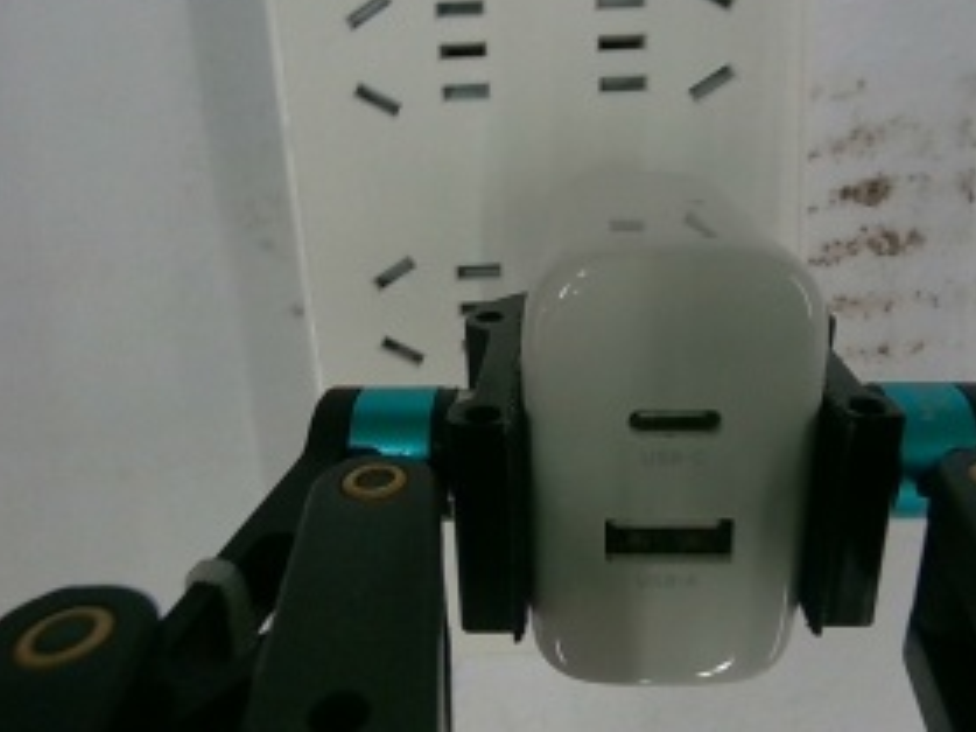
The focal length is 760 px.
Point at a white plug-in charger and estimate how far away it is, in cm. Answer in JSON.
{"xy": [673, 327], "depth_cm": 7.7}
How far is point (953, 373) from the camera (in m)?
0.164
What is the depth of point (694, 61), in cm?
12.1
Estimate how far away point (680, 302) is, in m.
0.076
